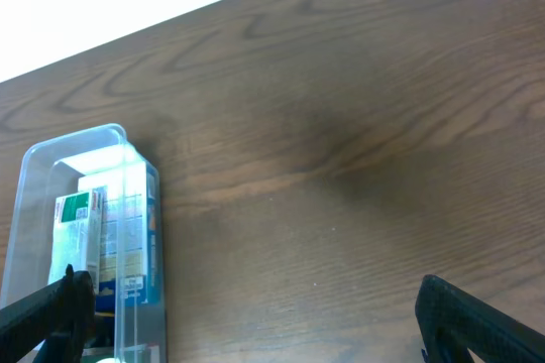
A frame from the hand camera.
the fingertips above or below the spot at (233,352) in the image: above
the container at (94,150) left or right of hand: left
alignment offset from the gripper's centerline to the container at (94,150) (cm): left: 19; down: 6
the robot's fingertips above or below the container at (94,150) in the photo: below
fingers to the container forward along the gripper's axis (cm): 30
